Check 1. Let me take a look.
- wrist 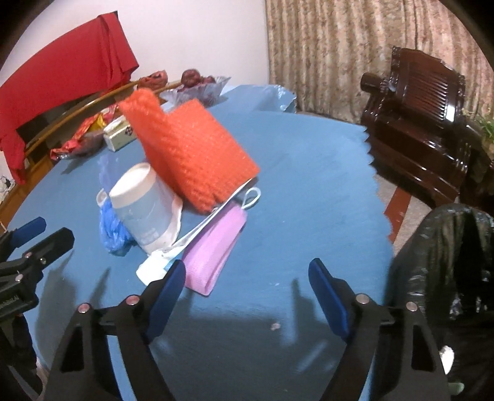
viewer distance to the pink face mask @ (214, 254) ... 0.149m
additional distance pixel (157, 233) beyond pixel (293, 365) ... 0.068m
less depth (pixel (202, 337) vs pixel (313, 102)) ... pixel (202, 337)
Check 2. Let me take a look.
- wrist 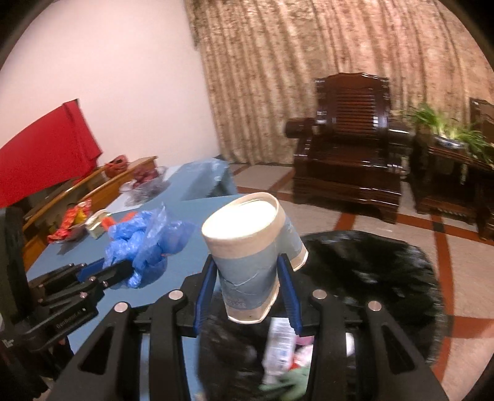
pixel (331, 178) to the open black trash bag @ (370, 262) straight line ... 0.980m
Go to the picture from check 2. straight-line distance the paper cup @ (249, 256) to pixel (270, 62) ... 2.294m
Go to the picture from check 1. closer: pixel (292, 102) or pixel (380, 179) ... pixel (292, 102)
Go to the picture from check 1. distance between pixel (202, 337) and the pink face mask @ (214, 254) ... 0.069m
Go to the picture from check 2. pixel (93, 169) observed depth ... 1.128m
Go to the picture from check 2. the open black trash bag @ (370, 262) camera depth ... 0.271m
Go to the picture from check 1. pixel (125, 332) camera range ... 0.047m
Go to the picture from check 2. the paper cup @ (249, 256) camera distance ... 0.103m
